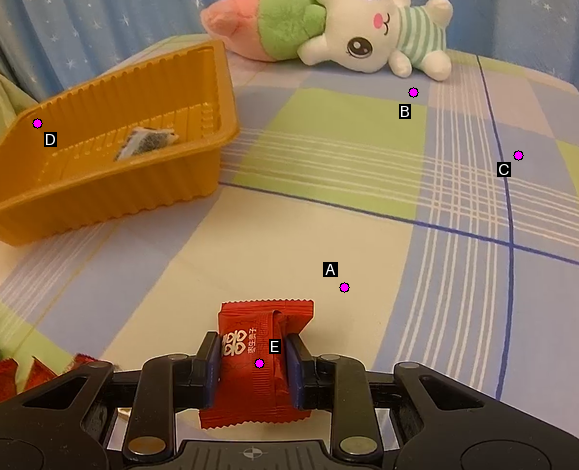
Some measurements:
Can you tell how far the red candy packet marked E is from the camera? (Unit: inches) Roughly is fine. 5
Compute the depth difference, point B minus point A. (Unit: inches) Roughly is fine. 6
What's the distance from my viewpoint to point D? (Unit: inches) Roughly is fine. 14
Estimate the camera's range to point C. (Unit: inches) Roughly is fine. 11
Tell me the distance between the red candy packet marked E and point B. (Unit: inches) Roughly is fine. 14
